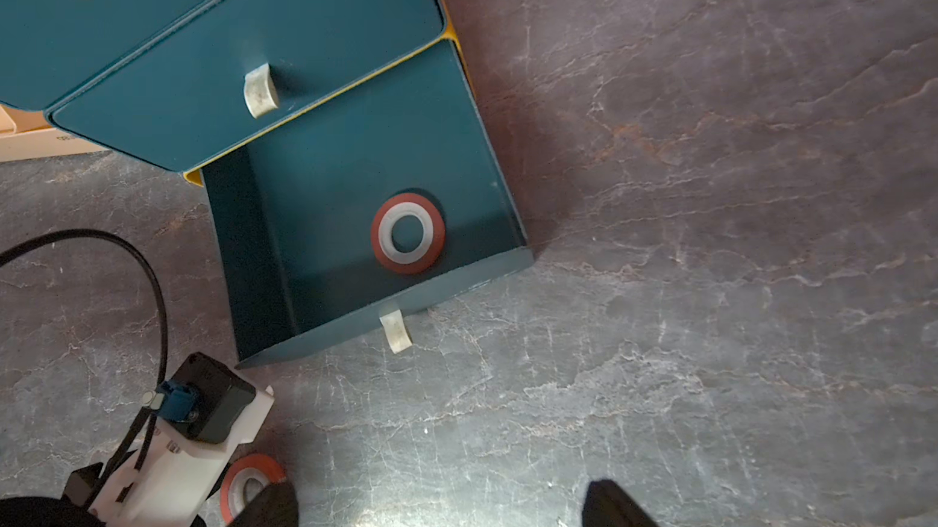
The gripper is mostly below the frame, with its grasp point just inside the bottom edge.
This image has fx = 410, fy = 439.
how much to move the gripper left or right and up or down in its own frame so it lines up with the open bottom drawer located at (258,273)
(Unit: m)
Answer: left 0.127 metres; down 0.040 metres
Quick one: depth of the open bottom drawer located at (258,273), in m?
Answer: 0.289 metres
